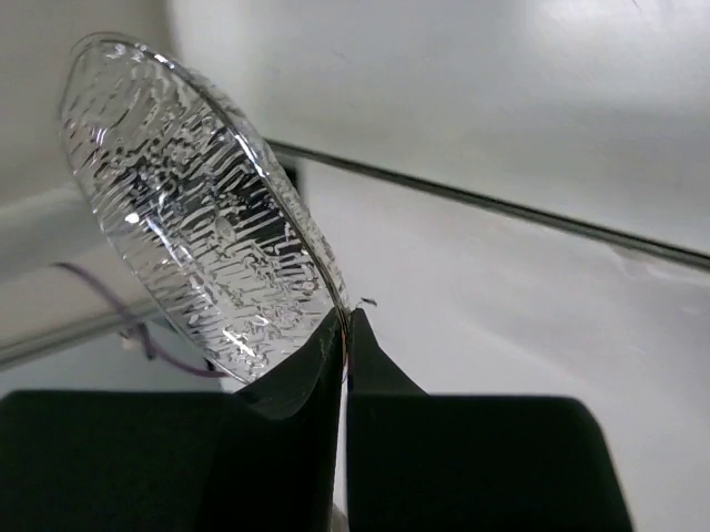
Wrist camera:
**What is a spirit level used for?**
It is used to check whether a surface is level or upright.

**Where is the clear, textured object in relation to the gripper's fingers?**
It is held between the tips of the gripper's fingers.

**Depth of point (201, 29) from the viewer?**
approximately 55.1 cm

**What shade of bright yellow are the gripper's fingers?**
They are black, not yellow.

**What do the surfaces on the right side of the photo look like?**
They are plain, pale white or grey surfaces with a dark line running between them.

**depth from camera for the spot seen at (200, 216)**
approximately 17.7 cm

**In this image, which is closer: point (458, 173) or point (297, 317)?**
point (297, 317)

